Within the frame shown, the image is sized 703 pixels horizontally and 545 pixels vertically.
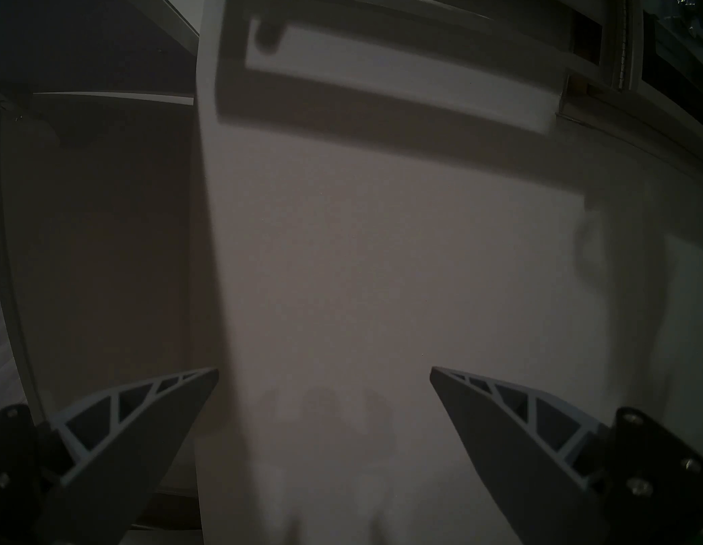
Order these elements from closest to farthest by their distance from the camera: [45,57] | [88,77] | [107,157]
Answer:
[45,57]
[88,77]
[107,157]

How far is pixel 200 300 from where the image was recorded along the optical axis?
0.238 m

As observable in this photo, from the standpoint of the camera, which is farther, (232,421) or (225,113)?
(232,421)

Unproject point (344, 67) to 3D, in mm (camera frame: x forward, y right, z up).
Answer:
(222, -4, 145)

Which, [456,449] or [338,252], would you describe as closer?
[338,252]

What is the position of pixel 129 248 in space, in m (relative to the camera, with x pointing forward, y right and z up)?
(0.377, -0.279, 0.032)

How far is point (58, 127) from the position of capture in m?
0.324

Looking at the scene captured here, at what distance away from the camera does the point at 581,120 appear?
255 mm

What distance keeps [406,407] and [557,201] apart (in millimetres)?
222

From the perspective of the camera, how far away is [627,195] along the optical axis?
0.287 meters

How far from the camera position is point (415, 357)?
0.920 ft

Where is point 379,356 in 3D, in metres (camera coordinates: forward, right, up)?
(0.274, 0.025, -0.070)

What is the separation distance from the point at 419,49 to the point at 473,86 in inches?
1.91

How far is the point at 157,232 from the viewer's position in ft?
1.243

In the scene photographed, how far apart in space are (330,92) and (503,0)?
12.9 centimetres

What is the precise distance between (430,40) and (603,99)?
15.8 cm

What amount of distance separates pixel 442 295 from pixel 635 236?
0.711 ft

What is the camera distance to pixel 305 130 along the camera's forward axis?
8.97 inches

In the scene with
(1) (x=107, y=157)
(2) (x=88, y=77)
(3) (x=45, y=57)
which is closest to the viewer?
(3) (x=45, y=57)

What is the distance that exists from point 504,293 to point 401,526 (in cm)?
26.8

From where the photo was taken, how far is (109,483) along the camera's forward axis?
5.5 cm

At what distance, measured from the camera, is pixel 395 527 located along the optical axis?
0.318 metres

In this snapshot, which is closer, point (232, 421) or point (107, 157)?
point (232, 421)
